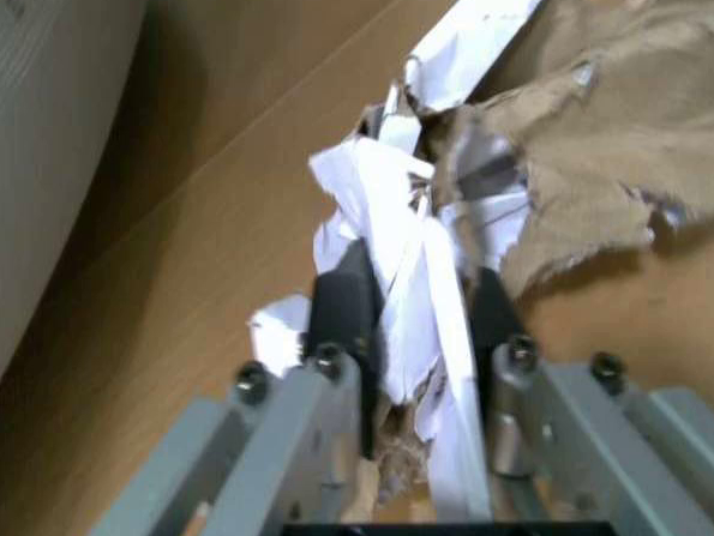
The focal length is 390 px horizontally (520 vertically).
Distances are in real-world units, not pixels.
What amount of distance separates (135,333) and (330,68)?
14.4 centimetres

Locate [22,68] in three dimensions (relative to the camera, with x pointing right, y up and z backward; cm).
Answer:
(-12.1, 5.4, -13.8)

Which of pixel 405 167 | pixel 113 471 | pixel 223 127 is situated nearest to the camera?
pixel 405 167

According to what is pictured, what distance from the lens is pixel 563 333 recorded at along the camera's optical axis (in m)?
0.145

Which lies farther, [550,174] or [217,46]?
[217,46]

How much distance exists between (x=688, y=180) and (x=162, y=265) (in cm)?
21.7

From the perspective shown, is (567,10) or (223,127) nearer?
(567,10)

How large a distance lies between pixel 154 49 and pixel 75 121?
4.53 inches

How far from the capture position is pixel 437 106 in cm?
14.1

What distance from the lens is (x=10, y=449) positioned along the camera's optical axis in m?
0.171

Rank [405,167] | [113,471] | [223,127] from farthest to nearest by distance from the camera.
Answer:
[223,127] → [113,471] → [405,167]

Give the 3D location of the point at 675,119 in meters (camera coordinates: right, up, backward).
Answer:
(0.112, 0.039, -0.136)

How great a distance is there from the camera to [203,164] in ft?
0.689

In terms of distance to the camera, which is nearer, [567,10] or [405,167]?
[405,167]

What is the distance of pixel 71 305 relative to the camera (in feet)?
0.634

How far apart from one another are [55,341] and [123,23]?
4.87 inches

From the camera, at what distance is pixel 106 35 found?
0.181m

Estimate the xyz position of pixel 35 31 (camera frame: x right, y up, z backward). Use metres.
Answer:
(-0.120, 0.066, -0.143)

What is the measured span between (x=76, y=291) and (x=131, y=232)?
0.034 m

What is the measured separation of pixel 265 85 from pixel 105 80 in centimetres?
8.0

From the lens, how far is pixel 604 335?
0.142m

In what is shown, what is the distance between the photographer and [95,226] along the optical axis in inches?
8.26

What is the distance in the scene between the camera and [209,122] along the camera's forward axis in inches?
8.72
